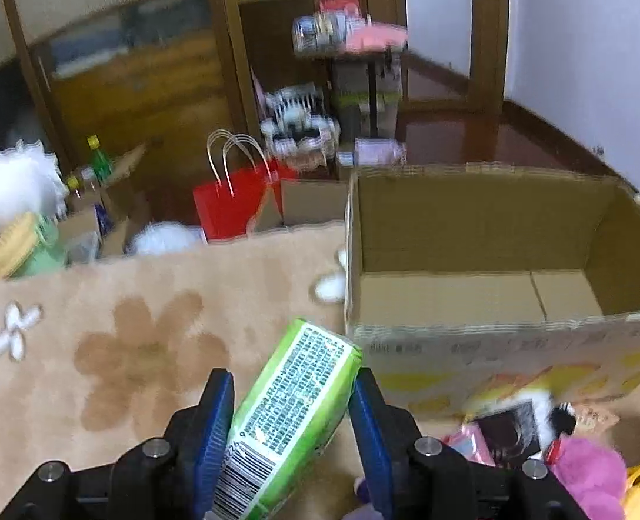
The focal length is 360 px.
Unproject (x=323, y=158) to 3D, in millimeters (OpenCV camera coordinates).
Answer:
(13, -330, 1151)

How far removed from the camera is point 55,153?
102.1 centimetres

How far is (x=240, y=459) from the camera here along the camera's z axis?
0.095 meters

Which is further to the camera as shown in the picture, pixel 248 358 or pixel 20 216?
pixel 20 216

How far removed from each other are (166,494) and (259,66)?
1.398 metres

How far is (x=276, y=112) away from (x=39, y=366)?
43.25 inches

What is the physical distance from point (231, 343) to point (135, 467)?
22.5cm

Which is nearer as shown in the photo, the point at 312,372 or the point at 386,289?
the point at 312,372

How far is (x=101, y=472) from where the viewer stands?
6.2 cm

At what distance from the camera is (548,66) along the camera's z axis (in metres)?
1.433

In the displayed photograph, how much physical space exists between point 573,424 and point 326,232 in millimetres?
295

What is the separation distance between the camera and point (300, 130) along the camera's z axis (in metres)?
1.123

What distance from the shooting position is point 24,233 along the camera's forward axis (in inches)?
19.30

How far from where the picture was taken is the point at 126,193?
3.022ft

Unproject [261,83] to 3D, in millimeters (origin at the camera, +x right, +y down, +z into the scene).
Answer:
(-210, -673, 1255)

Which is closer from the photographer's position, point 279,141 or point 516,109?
point 279,141

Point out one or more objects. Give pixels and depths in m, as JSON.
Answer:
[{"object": "open brown cardboard box", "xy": [520, 339], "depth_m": 0.152}, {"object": "green soft pack", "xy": [290, 425], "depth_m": 0.099}]

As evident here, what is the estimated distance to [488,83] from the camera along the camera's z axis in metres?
1.786
